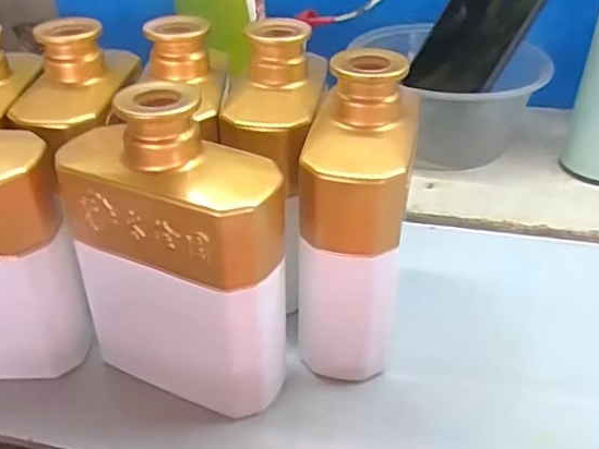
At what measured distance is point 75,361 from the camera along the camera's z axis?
36.1 centimetres

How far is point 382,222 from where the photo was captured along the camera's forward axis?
301mm

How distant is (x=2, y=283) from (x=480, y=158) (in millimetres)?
390

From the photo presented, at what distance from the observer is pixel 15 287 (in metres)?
0.322

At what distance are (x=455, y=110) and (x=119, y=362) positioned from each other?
1.085 feet

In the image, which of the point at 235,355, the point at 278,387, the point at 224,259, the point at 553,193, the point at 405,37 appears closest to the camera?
the point at 224,259

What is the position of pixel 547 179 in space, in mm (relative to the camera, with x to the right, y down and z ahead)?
(204, -37, 528)

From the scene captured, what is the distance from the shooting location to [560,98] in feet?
1.918

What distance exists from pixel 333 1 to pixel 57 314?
1.427 feet

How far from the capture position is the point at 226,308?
293 millimetres

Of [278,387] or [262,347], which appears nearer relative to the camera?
[262,347]

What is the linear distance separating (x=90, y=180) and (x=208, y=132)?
0.078 m

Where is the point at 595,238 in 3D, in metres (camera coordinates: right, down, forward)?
(0.215, 0.010, 0.469)

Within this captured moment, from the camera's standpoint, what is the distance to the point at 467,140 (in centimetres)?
53.1

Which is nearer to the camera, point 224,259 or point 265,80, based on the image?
point 224,259

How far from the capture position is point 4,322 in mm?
333

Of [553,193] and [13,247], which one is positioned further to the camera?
[553,193]

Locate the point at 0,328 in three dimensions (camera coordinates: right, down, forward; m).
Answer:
(-0.161, 0.056, 0.335)

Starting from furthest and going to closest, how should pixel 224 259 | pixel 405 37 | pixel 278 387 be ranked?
pixel 405 37, pixel 278 387, pixel 224 259

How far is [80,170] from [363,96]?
140mm

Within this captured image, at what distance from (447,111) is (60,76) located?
1.004ft

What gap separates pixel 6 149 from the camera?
0.997ft

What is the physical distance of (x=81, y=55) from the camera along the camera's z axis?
35.7 cm
